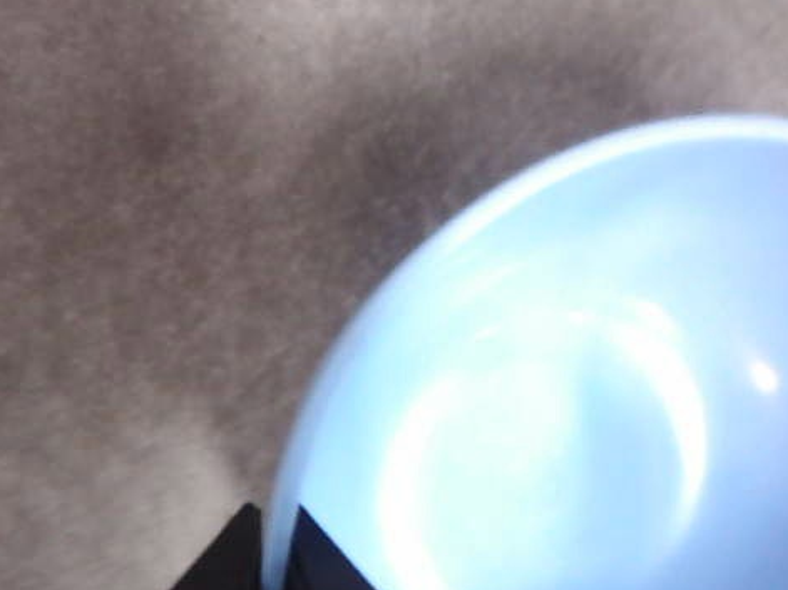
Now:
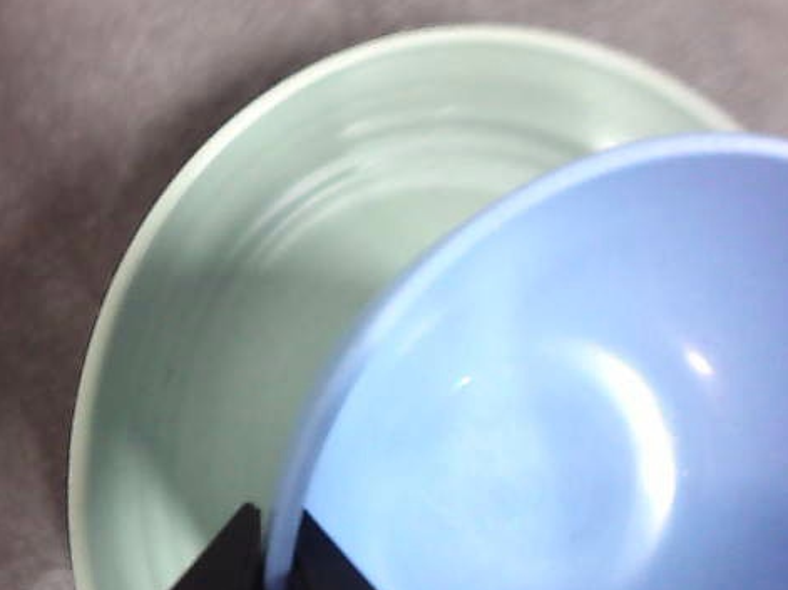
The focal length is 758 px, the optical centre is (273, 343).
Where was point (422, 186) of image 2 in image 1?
out of view
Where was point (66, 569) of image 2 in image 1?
out of view
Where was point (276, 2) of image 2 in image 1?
out of view
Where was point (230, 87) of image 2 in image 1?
out of view
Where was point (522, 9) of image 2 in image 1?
out of view
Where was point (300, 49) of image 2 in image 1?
out of view
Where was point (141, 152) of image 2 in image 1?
out of view
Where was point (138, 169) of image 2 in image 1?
out of view
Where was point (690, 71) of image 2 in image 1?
out of view
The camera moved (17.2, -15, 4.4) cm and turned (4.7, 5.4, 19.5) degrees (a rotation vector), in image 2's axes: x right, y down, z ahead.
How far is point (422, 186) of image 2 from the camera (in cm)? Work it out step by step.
Match in image 1: out of view, so can't triangulate
Depth by eye ≈ 18.4 cm
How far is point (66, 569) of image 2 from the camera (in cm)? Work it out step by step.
Match in image 1: out of view, so can't triangulate
Depth by eye ≈ 16.1 cm
